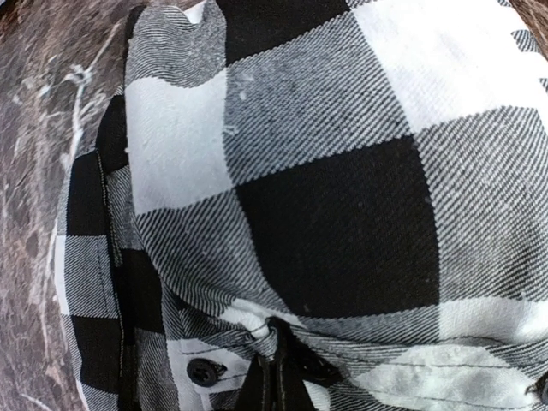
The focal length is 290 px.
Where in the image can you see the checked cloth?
(325,171)

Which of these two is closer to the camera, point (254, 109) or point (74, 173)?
point (254, 109)

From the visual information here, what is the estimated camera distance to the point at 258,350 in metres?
0.090

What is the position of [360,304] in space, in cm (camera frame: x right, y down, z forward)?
(2.5, 2.6, 7.4)

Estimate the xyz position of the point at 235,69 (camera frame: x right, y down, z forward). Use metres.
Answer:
(-0.010, -0.042, 0.084)

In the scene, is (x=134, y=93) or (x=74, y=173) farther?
(x=74, y=173)

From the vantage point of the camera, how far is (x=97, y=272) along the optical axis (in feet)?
0.359

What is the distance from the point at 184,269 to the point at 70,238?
67 mm

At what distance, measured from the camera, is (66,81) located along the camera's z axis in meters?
0.160

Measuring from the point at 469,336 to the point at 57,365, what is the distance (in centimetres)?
21.3

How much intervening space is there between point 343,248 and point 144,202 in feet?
0.211

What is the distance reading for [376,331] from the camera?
0.078 m

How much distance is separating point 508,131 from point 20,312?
0.263m

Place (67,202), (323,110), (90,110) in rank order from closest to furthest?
1. (323,110)
2. (67,202)
3. (90,110)

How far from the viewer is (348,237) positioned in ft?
0.230

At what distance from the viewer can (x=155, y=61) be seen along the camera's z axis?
0.316ft

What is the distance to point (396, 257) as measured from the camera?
0.220ft

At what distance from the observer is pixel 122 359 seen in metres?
0.105
